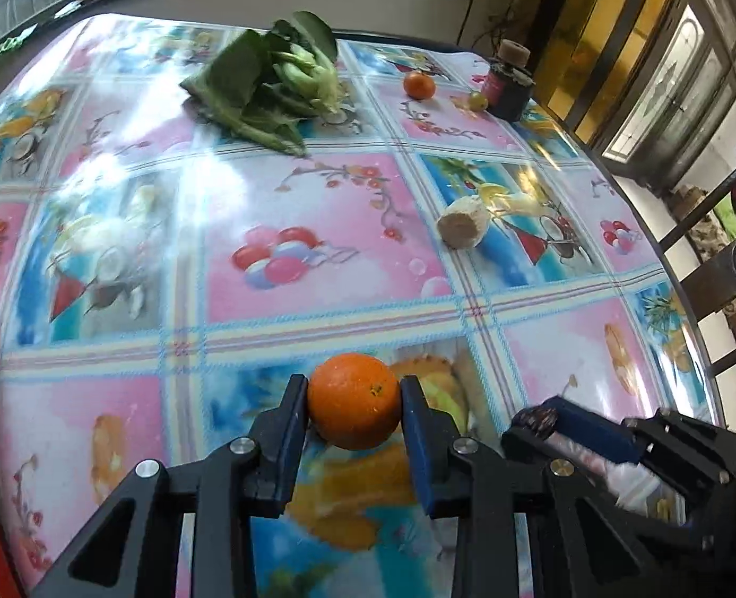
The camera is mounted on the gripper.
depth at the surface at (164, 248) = 15.3 centimeters
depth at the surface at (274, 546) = 9.9 centimeters
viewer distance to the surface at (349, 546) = 10.4 centimeters
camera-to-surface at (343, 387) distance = 10.3 centimeters
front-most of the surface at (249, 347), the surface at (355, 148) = The surface at (249, 347)
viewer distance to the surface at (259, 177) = 19.0 centimeters
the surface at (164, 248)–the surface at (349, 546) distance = 17.2 centimeters
